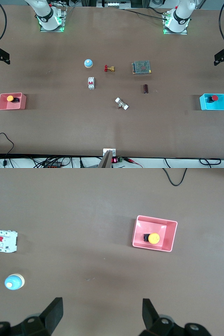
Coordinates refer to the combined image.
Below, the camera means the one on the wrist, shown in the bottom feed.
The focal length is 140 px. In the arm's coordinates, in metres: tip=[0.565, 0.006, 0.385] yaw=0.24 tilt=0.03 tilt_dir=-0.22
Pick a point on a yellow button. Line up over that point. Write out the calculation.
Yellow button: pixel (153, 238)
Where the gripper would land: (107, 255)
Error right in the image ≈ 0.162 m
Error up in the image ≈ 0.068 m
Image right, in the arm's axes = (cos(yaw), sin(yaw)) = (cos(0.24), sin(0.24)) = (0.971, 0.238)
Image up, in the arm's axes = (-sin(yaw), cos(yaw)) = (-0.238, 0.971)
Move = error right × image right + error up × image up = 0.162 × (0.971, 0.238) + 0.068 × (-0.238, 0.971) = (0.141, 0.105) m
Goal = tip + move = (0.565, 0.006) + (0.141, 0.105) = (0.706, 0.111) m
Length of the move = √(0.141² + 0.105²) = 0.176 m
Lined up before the move (within 0.02 m)? 0.176 ≥ 0.02, so no
